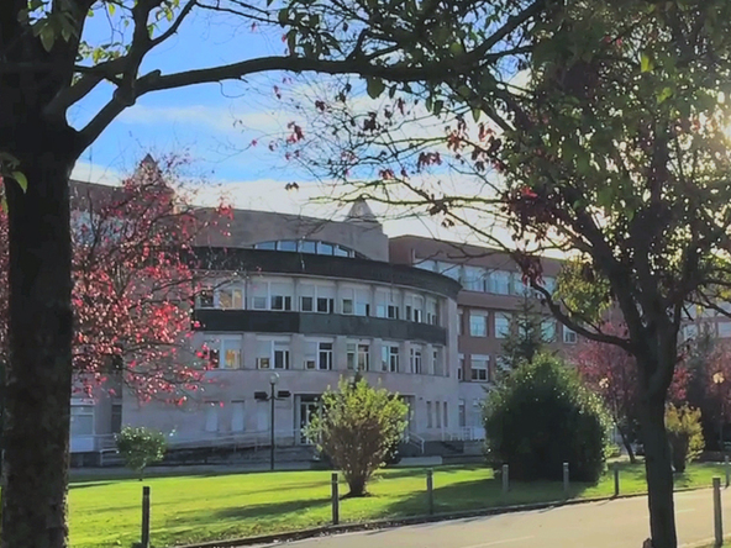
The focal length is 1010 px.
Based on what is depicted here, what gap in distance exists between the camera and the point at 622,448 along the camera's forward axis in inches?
2728

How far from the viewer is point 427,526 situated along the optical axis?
19.0m

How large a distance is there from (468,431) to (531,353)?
15296 millimetres

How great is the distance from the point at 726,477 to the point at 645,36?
2688cm

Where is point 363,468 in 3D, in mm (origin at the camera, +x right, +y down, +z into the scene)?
(-46, 4861, 25284)

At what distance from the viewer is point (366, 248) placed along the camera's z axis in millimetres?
69630

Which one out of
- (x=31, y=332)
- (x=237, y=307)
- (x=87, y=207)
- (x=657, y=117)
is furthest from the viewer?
(x=237, y=307)

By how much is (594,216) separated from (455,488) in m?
19.5

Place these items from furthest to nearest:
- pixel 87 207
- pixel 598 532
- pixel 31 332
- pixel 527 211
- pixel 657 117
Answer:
pixel 87 207, pixel 598 532, pixel 527 211, pixel 657 117, pixel 31 332

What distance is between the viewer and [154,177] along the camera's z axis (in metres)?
20.3

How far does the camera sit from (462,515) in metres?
21.2

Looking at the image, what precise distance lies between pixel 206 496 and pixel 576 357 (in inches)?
1336

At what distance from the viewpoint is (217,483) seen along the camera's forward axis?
32873 mm

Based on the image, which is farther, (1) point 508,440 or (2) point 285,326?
(2) point 285,326

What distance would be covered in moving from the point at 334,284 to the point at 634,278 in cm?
5142

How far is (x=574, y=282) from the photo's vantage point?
12500 millimetres

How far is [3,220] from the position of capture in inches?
662

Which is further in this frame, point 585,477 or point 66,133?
point 585,477

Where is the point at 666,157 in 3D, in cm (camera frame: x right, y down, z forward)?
(279, -108, 936)

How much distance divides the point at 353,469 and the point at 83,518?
7.64 m

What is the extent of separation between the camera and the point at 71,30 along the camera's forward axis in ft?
15.7

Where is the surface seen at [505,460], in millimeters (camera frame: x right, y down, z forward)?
(4442, 5930, 32011)

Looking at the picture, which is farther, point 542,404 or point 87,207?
point 542,404
